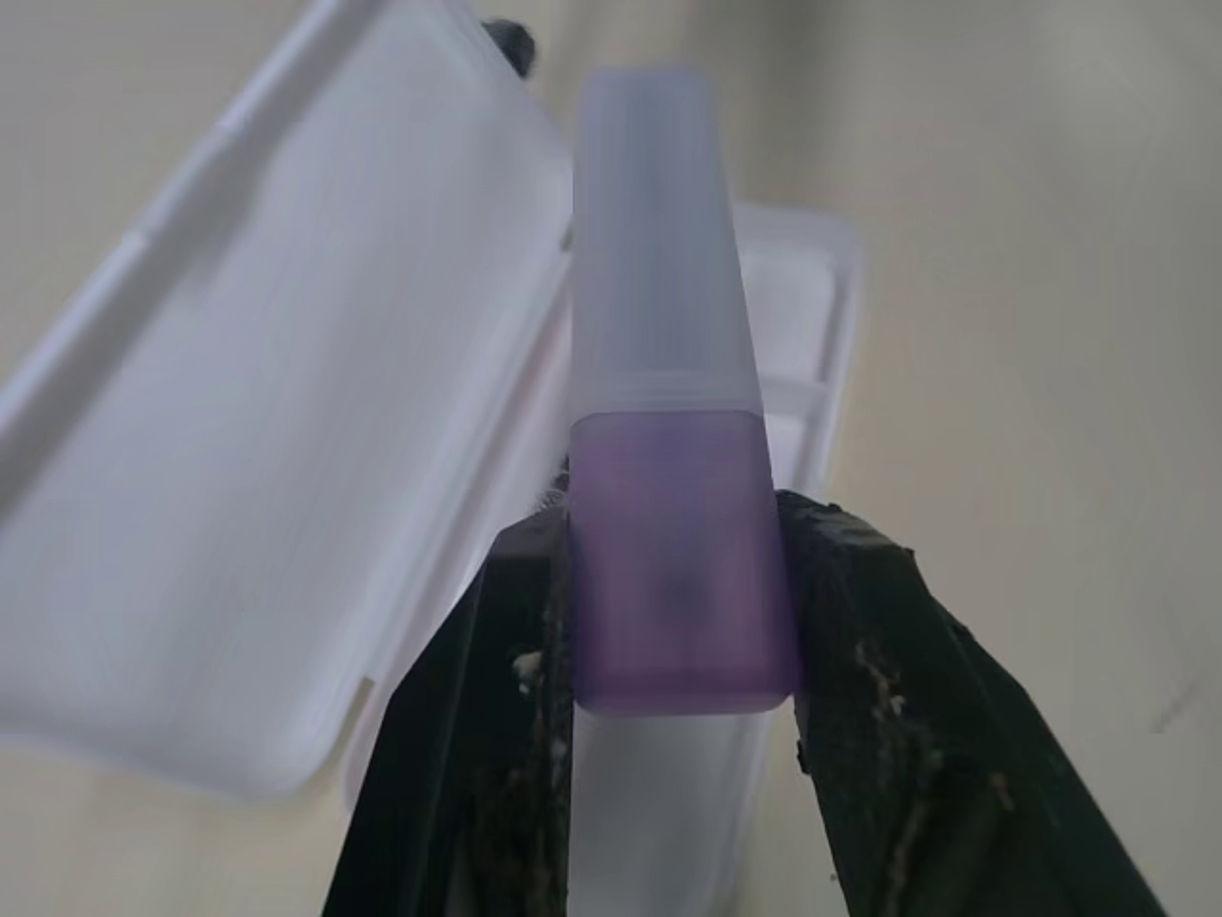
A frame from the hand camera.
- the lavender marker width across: 2.7 centimeters
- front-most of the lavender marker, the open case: the lavender marker
